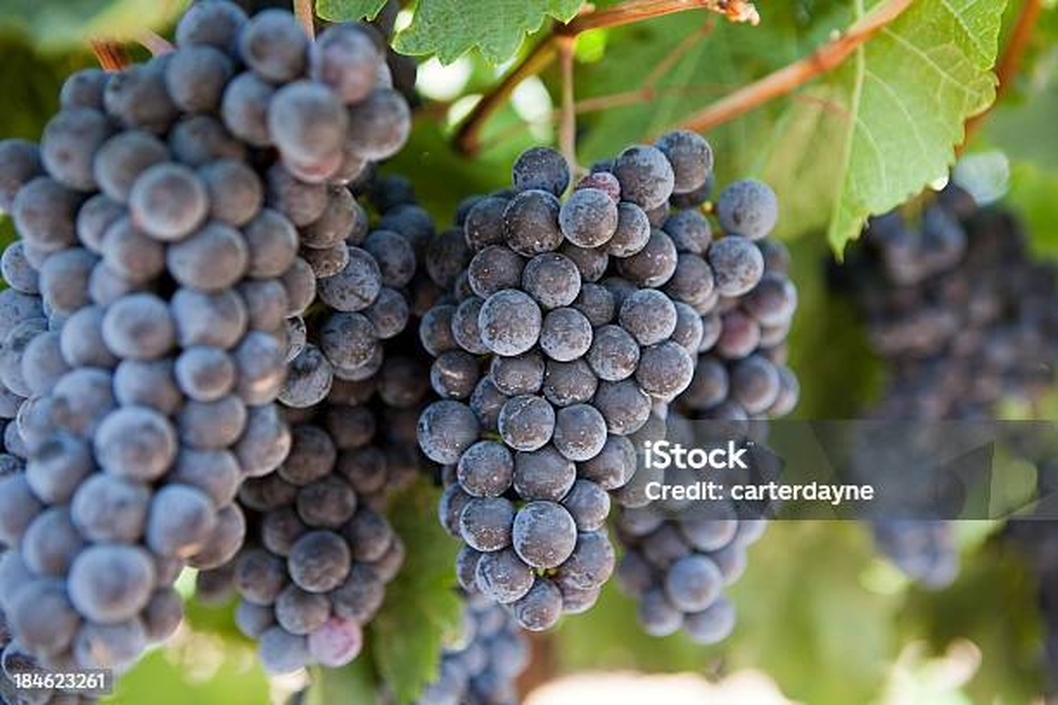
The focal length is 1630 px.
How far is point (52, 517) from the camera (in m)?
0.307
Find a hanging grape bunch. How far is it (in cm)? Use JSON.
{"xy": [564, 360], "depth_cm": 35.7}
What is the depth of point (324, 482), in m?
0.395
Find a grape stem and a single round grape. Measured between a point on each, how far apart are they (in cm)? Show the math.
Grape stem: at (567, 104), depth ~ 40.6 cm
Single round grape: at (111, 583), depth ~ 29.8 cm
Offset in the image plane ~ 13.4 cm
Depth offset = 40.6 - 29.8 = 10.8 cm
Distance = sqrt(offset in the image plane**2 + depth offset**2) = sqrt(13.4**2 + 10.8**2) = 17.2 cm
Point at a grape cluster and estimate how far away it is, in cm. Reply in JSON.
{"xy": [337, 462], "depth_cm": 40.0}
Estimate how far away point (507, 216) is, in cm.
36.1
